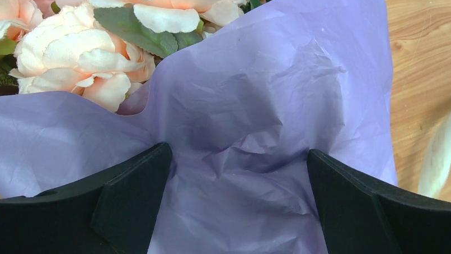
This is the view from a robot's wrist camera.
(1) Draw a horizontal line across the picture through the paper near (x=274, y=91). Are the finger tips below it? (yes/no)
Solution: Yes
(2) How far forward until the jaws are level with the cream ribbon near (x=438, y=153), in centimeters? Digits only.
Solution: 5.2
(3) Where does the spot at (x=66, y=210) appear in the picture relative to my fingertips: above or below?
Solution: Below
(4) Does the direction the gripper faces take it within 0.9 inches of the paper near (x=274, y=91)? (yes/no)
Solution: No
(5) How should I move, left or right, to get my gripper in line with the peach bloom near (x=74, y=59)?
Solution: left
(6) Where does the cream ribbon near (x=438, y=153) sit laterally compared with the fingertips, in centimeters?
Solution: right 20.1
